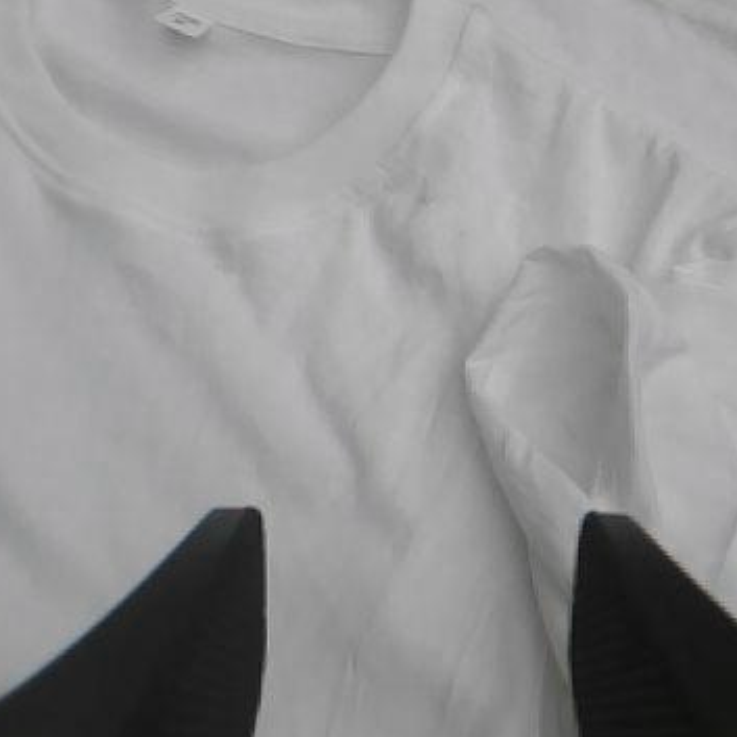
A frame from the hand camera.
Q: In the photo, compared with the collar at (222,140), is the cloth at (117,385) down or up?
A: down
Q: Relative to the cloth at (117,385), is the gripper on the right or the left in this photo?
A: right
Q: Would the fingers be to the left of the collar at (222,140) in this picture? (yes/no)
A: no
